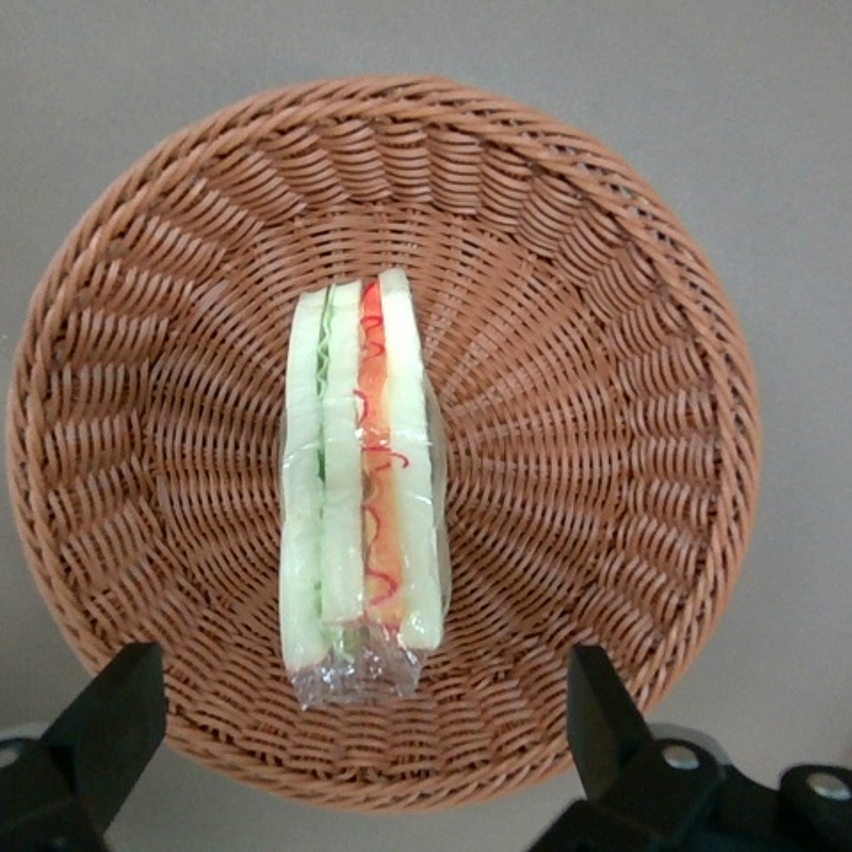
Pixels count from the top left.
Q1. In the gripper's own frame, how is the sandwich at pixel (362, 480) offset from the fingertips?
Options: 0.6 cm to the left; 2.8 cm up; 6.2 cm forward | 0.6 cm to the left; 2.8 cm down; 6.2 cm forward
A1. 0.6 cm to the left; 2.8 cm up; 6.2 cm forward

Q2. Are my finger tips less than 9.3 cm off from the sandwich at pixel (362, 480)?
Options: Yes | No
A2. Yes

